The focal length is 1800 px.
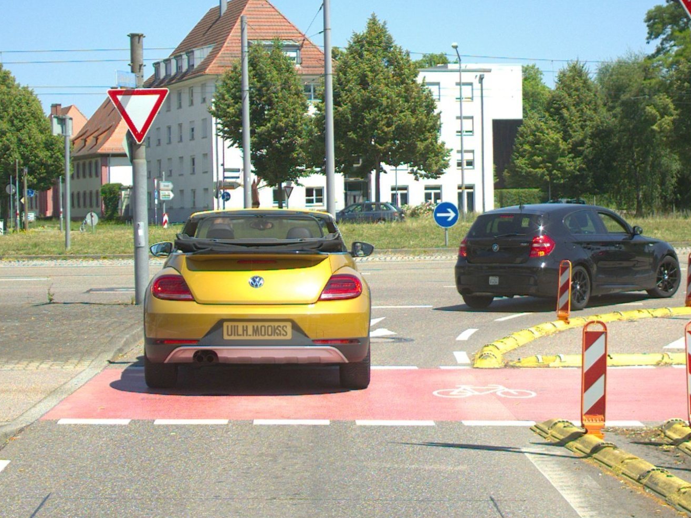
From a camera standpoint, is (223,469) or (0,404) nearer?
(223,469)

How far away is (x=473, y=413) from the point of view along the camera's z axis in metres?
12.9

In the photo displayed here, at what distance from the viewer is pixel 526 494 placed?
375 inches

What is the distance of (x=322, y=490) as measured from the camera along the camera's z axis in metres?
9.40

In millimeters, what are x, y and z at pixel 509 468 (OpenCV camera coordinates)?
(944, 1200, 10367)

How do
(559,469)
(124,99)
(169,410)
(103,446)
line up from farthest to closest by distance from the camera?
(124,99), (169,410), (103,446), (559,469)

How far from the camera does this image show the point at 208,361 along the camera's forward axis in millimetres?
13510

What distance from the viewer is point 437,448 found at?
36.9 feet

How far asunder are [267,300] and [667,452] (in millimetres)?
3581

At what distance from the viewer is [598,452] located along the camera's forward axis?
1075 centimetres

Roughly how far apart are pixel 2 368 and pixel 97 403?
3.13 meters

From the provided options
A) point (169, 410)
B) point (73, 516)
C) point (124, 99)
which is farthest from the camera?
point (124, 99)

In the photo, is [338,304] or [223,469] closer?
[223,469]

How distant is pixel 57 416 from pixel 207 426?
1256 millimetres

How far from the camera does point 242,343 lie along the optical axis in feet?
44.1

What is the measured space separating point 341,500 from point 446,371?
7095 mm

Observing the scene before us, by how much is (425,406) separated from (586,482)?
3656mm

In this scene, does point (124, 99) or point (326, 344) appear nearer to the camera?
point (326, 344)

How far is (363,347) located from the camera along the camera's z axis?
13.5 m

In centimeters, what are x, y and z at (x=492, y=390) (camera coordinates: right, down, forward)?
(118, 105, 1447)

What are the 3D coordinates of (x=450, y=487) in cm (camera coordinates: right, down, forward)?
(56, 121, 963)

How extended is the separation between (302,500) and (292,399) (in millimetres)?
4663

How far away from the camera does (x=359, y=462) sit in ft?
34.5
